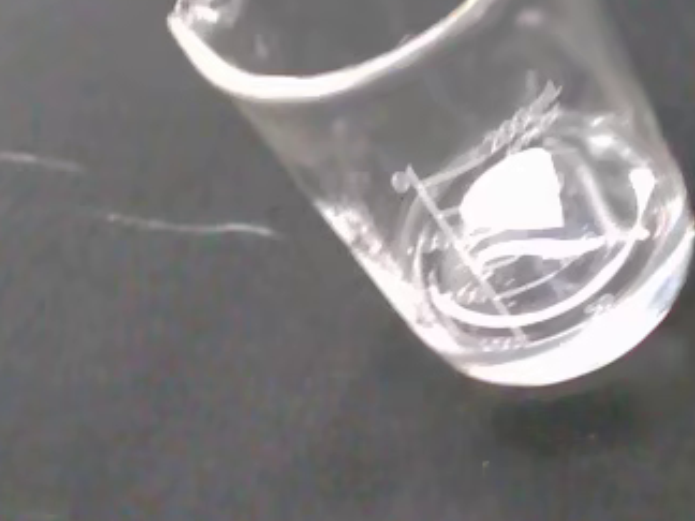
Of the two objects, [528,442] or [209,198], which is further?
[209,198]

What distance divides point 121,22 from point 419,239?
204 mm

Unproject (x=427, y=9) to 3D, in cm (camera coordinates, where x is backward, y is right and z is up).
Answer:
(-25.6, 1.6, 5.0)

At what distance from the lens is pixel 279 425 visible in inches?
11.47

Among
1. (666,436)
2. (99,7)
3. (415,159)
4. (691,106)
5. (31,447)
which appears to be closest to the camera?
(415,159)

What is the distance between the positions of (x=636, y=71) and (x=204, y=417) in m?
0.13

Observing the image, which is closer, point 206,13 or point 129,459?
point 206,13

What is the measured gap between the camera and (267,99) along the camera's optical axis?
21.6 centimetres

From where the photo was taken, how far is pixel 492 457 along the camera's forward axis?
0.26 metres

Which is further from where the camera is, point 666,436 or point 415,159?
point 666,436

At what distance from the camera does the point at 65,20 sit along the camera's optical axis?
426 millimetres

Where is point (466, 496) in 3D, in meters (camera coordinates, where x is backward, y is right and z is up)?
(-0.260, 0.023, -0.047)

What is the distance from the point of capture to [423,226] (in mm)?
237

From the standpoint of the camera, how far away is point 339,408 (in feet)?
0.94

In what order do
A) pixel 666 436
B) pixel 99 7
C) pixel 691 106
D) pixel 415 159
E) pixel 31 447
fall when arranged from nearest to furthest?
pixel 415 159
pixel 666 436
pixel 691 106
pixel 31 447
pixel 99 7

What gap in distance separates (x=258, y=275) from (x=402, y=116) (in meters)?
0.12

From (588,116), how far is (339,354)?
0.292 feet

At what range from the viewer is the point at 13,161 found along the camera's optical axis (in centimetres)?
39.4

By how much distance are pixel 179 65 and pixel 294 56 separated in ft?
0.47

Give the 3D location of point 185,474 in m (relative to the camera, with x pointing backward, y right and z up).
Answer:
(-0.296, -0.036, -0.048)

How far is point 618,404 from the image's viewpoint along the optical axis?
0.26m

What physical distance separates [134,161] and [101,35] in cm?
6.3

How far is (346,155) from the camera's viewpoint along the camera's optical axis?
22.3cm
